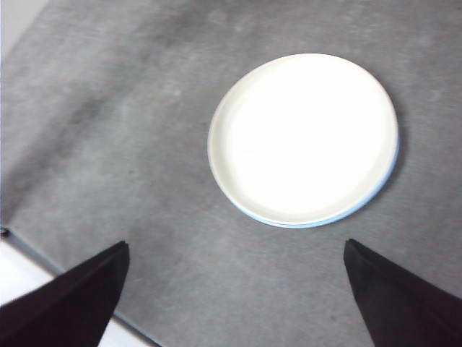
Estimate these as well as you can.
Input: How much left-right adjustment before the fingers are lined up with the white plate @ <304, 131>? Answer in cm.
Output: 8 cm right
Input: How far is the white plate @ <304, 131> from me, looking through this camera? Answer in cm.
Output: 39 cm
